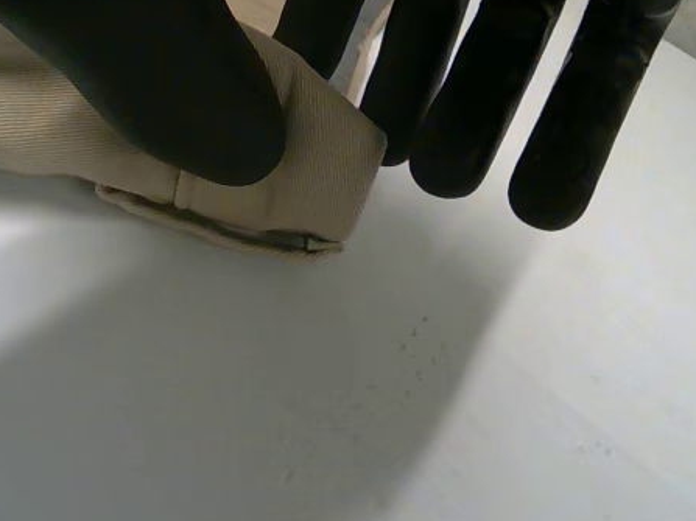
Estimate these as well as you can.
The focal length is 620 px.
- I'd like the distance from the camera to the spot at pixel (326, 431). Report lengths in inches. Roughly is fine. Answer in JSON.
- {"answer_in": 9}
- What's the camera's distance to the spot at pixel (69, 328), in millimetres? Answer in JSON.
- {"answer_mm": 205}
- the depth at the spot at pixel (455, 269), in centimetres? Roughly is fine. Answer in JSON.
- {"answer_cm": 28}
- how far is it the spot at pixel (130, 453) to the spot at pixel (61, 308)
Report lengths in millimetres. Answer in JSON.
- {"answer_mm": 53}
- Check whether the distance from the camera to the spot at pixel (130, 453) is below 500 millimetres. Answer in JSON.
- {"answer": true}
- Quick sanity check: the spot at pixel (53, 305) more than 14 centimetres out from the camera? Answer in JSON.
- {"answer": true}
